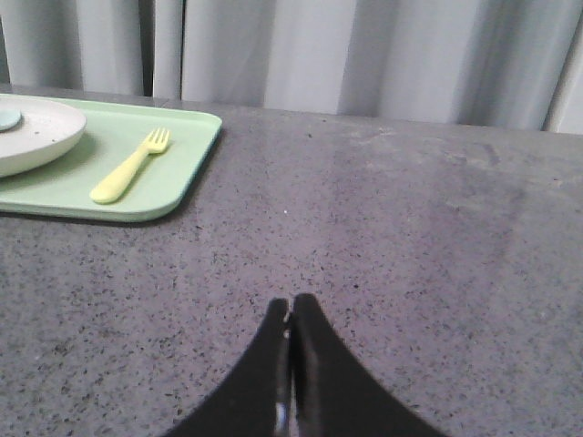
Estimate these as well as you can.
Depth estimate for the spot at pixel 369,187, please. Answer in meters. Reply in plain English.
Its depth is about 0.425 m.
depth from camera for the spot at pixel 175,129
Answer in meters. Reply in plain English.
About 0.524 m.
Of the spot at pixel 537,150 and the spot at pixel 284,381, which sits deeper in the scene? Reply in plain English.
That's the spot at pixel 537,150.
